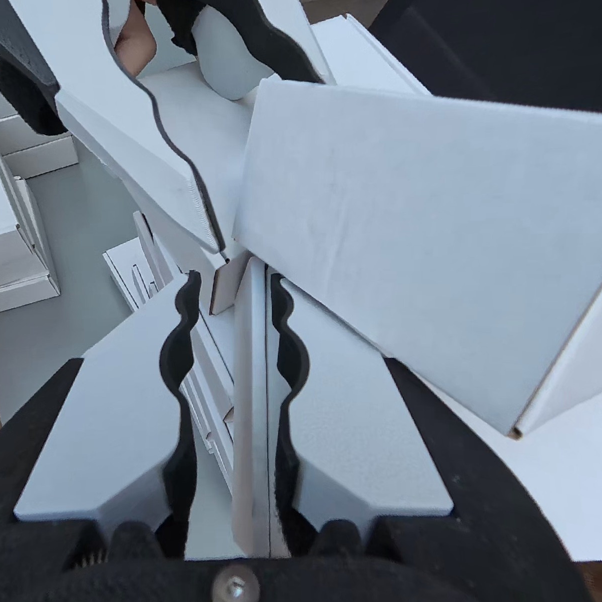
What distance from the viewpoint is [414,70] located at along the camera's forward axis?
77.9 centimetres

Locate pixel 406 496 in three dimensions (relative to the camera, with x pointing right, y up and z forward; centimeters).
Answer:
(1.6, -3.2, 6.8)

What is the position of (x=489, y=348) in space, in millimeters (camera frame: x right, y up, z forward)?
(33, -9, 79)

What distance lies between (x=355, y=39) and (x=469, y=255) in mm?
205

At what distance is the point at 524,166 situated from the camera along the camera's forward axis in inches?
2.85

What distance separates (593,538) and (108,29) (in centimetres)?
22.2

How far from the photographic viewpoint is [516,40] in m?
0.678

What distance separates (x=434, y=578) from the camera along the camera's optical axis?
0.057 meters

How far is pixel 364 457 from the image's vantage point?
0.239 feet

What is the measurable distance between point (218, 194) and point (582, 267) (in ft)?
0.405

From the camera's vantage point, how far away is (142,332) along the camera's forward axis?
97 millimetres

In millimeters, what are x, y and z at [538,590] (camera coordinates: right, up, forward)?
(31, -39, 58)

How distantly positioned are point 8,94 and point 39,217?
440mm

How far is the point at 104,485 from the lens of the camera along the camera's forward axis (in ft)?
0.202

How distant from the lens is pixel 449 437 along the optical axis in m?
0.079

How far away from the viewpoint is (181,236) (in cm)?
16.2
